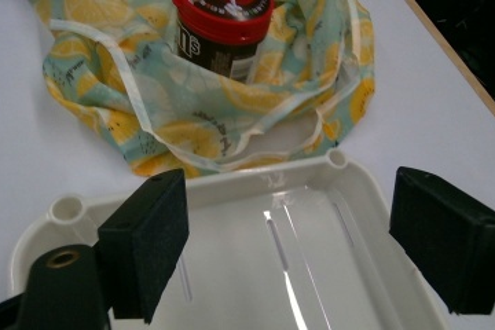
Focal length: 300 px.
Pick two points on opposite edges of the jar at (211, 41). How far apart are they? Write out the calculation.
Physical size ≈ 5.8 cm
Opposite edges: (178, 41), (261, 41)
Apparent size = 261 - 178 = 83 px
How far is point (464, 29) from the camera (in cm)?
159.7
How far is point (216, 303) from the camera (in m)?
0.178
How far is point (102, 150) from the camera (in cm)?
20.1
